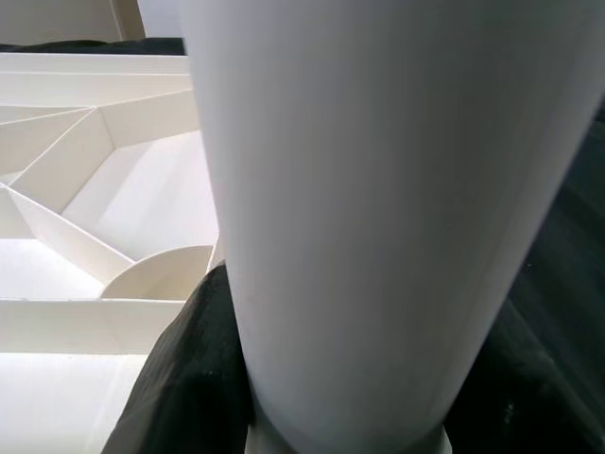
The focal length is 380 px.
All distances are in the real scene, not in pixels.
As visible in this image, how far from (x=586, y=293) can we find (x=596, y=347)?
4.1 centimetres

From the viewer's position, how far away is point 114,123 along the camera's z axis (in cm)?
33.1

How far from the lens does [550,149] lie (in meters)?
0.05

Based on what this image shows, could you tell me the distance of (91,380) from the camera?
17.3cm

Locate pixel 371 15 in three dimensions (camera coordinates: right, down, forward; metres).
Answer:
(0.007, -0.020, 0.037)

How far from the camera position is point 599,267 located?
24.3cm

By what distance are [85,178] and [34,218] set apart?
0.07 m

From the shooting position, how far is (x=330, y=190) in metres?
0.05

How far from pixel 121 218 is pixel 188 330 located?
23.9cm

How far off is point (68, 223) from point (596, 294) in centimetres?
31.0

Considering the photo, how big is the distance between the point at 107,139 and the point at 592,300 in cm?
37.5

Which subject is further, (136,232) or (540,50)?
(136,232)

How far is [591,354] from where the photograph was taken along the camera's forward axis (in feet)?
0.64

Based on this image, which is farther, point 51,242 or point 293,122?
point 51,242

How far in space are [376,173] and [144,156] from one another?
32.9 centimetres

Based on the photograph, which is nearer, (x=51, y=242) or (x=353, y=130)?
(x=353, y=130)

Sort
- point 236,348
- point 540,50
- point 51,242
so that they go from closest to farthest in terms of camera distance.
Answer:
point 540,50, point 236,348, point 51,242

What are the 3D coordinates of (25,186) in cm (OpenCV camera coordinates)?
(-17.9, -2.3, 24.7)

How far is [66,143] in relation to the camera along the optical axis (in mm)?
283

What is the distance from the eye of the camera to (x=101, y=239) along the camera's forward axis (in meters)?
0.26

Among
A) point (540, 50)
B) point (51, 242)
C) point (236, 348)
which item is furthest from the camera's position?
point (51, 242)

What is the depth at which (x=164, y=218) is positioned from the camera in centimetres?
27.3

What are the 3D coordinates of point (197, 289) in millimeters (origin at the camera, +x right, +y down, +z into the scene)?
(-21, 14, 77)
